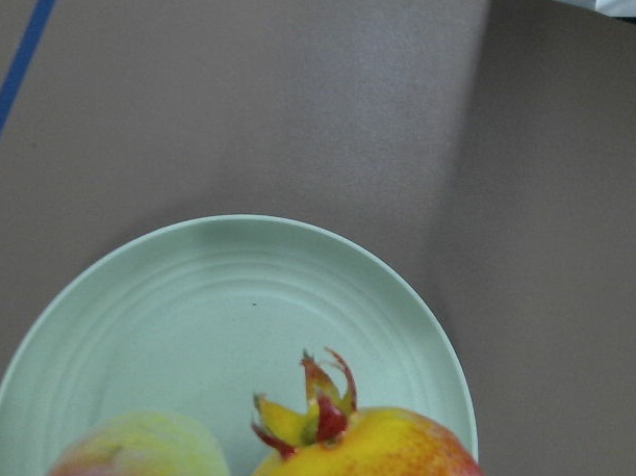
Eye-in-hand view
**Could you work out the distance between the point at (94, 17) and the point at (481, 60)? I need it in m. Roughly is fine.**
I'd say 0.22 m.

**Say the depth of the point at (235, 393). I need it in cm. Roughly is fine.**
Around 24 cm.

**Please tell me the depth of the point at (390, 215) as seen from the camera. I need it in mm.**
Somewhere near 254 mm.

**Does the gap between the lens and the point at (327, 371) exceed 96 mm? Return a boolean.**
true

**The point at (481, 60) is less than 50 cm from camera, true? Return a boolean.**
true

